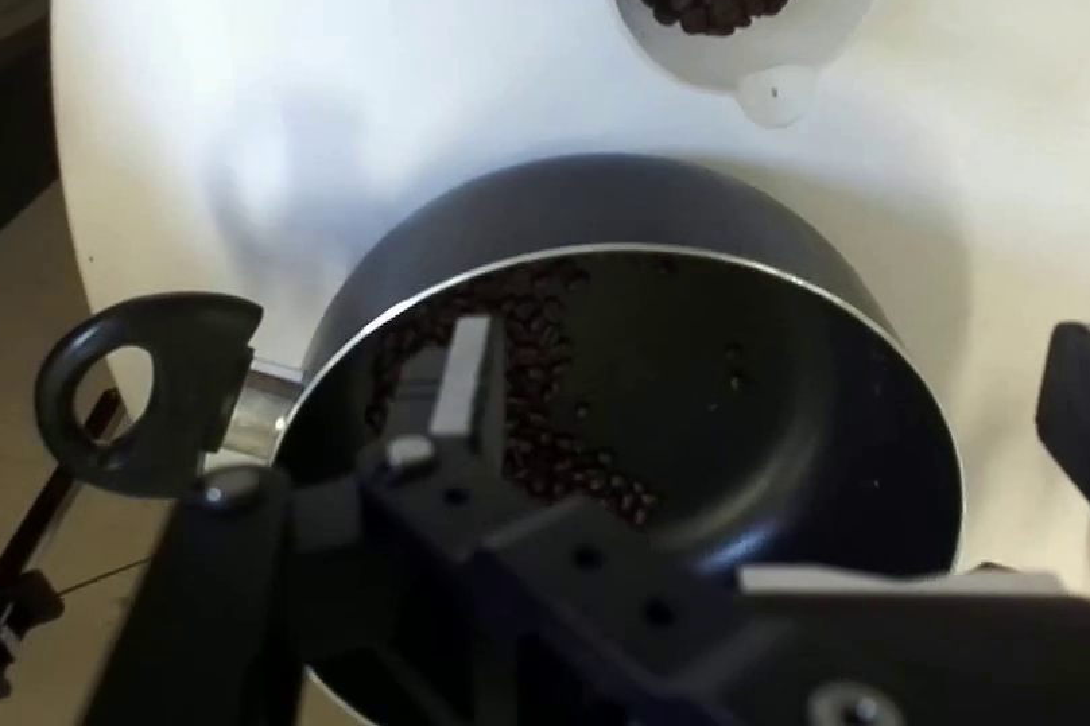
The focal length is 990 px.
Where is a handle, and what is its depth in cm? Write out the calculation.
Location: (189, 326)
Edges: (53, 350), (229, 414)
Size in pixels = √((229 − 53)² + (414 − 350)²) = 187 px
Physical size ≈ 5.5 cm
Distance from the camera = focal length × physical size / size in pixels = 990 × 5.5 / 187 = 29.1 cm
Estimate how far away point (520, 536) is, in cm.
9.4
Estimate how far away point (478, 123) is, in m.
0.385
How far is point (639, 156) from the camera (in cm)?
38.5
